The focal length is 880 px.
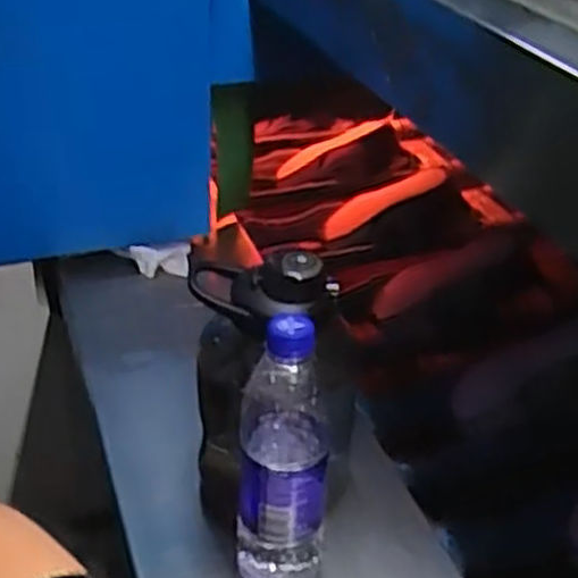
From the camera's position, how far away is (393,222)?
120.9cm

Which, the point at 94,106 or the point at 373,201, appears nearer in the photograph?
the point at 94,106

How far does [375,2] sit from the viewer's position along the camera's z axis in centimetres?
61.1

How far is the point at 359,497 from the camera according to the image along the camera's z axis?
766mm

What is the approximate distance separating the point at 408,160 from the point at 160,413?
715 mm

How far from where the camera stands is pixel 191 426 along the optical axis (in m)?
0.867

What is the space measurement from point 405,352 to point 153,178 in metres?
0.432

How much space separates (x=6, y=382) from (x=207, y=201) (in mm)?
367

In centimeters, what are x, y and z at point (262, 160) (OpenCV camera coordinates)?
(-4.3, -21.0, 142.3)

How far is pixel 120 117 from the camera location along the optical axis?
3.534ft

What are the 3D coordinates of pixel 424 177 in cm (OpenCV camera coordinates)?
(19.2, -15.8, 123.4)

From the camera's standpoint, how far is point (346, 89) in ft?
3.262

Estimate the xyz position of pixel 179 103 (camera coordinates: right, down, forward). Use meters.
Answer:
(-0.134, -0.228, 1.073)

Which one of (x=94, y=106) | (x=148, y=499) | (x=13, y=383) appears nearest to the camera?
(x=148, y=499)

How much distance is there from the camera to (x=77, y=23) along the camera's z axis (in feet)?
2.982

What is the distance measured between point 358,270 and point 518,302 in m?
0.252

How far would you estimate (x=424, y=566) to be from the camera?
703 millimetres

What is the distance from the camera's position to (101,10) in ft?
2.896

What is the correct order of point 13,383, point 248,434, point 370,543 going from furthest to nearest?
point 13,383 → point 370,543 → point 248,434

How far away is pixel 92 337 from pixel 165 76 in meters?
0.316

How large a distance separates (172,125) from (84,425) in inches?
16.79

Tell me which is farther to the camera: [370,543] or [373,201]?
[373,201]

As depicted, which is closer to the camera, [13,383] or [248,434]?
[248,434]
